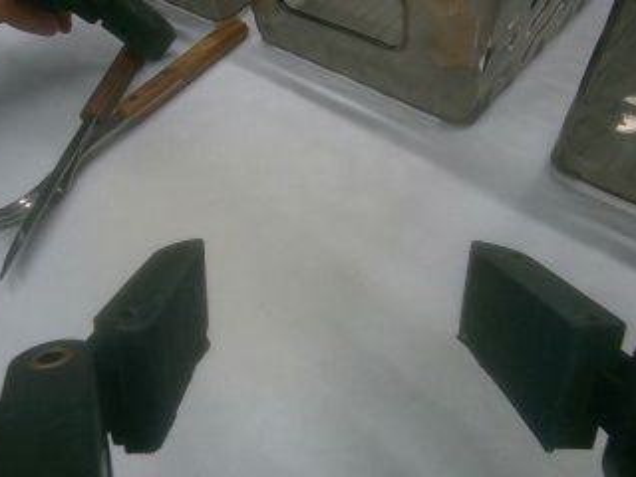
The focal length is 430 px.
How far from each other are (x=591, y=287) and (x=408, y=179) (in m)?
0.082

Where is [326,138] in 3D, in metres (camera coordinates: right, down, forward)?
(0.004, -0.051, 0.220)

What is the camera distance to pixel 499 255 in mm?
91

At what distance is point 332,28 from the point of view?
0.216 metres

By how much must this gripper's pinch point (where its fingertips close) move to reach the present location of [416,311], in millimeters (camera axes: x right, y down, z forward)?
(34, 21, 54)

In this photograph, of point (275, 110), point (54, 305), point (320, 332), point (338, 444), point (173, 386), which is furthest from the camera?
point (275, 110)

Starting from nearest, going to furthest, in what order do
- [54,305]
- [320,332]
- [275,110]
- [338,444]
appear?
[338,444], [320,332], [54,305], [275,110]

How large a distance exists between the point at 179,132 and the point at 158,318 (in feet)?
0.644

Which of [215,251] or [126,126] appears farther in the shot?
[126,126]

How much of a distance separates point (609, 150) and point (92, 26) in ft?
1.140

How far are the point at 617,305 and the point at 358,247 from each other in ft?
0.309

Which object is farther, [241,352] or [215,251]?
[215,251]

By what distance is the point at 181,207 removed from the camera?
0.696 ft

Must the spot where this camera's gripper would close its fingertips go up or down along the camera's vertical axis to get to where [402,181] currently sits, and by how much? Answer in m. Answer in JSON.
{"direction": "up", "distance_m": 0.032}

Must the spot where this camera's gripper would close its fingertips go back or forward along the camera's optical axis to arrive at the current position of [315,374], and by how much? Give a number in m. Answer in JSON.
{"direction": "forward", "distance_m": 0.047}

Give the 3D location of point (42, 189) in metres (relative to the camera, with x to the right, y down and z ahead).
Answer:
(-0.153, -0.027, 0.231)

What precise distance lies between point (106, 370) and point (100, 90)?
24.1 centimetres

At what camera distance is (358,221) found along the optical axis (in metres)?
0.191

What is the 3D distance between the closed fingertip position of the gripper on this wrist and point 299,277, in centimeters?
7.0

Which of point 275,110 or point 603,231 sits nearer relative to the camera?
point 603,231

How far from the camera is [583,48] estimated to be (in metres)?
0.222

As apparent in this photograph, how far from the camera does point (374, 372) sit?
0.514 ft

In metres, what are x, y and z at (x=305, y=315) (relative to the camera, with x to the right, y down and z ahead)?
(-0.005, 0.030, 0.172)

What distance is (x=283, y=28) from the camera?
0.246 meters

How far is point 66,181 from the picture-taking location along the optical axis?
0.231 m

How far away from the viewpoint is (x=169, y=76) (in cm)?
25.3

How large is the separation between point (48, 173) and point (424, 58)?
21.2 cm
